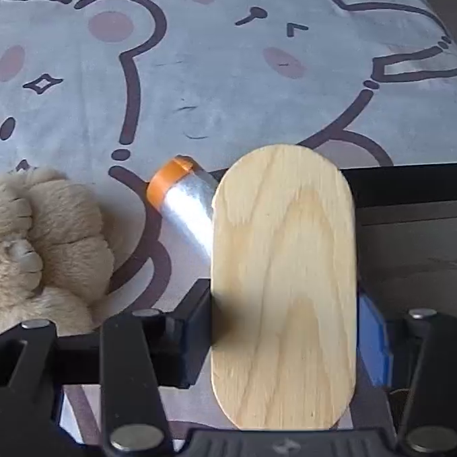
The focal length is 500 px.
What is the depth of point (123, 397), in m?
0.070
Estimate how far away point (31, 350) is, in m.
0.080
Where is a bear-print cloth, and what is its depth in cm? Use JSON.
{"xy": [97, 80], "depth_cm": 42.0}
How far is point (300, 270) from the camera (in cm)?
14.0
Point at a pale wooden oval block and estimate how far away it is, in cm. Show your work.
Position in the image: (284, 250)
Edge pixels: (211, 286), (355, 288)
Span in pixels = sqrt((355 - 211)^2 + (288 - 286)^2) = 144 px
Physical span ≈ 4.1 cm
Depth = focal length * physical span / span in pixels = 500 * 4.1 / 144 = 14.2 cm
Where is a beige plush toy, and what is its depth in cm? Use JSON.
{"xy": [18, 247], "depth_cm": 25.4}
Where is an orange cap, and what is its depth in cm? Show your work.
Position in the image: (179, 165)
Edge pixels: (148, 202), (187, 156)
Span in pixels = sqrt((187 - 148)^2 + (202 - 156)^2) = 60 px
Physical span ≈ 4.0 cm
Depth = focal length * physical span / span in pixels = 500 * 4.0 / 60 = 33.3 cm
